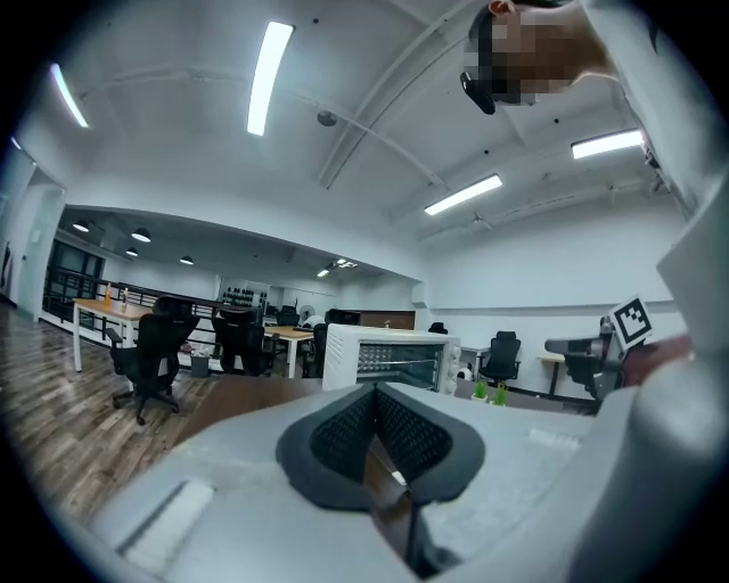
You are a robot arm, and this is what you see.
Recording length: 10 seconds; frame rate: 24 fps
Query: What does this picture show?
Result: A fisheye view past a black gripper shows a bright office with a white oven on a table, desks, black chairs and a person leaning in at the upper right.
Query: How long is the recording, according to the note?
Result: The recording is 10 seconds long.
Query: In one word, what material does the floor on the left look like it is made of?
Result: Wood
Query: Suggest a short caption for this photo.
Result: A black gripper faces a white oven in a bright office.
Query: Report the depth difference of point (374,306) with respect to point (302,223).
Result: 262 cm
